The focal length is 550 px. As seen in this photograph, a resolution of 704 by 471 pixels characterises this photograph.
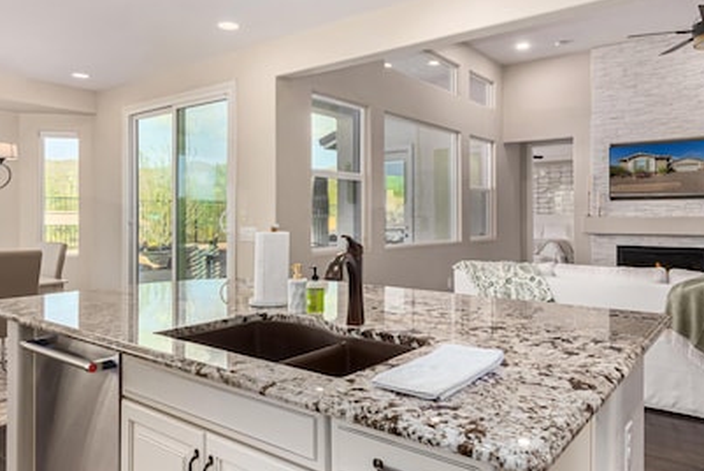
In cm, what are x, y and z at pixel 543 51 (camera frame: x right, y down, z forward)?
(264, -253, 738)

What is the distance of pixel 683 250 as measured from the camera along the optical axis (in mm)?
6622

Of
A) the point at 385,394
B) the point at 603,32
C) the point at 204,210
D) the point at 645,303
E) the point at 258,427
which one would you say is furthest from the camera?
the point at 603,32

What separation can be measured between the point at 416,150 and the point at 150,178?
303 cm

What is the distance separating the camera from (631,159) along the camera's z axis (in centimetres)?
697

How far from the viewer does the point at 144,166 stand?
6.05 metres

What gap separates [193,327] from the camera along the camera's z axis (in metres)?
1.79

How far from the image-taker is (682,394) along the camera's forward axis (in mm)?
3326

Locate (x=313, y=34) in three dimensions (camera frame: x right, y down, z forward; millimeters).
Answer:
(-311, -1637, 4385)

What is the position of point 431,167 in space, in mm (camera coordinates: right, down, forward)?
(979, -841, 6697)

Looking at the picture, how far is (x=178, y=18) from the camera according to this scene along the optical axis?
4.15 meters

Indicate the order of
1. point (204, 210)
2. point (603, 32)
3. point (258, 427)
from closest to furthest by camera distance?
point (258, 427)
point (204, 210)
point (603, 32)

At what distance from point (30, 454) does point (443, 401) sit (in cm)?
183

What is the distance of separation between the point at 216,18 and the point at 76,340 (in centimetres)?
305

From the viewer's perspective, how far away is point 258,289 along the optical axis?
2037 mm

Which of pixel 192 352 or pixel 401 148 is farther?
pixel 401 148

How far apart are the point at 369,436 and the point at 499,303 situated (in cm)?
109

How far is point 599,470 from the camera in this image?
1.33 meters

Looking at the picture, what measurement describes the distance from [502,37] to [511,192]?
244cm

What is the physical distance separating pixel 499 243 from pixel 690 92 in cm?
306

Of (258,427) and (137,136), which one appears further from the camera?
(137,136)

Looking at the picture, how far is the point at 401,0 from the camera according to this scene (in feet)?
12.5
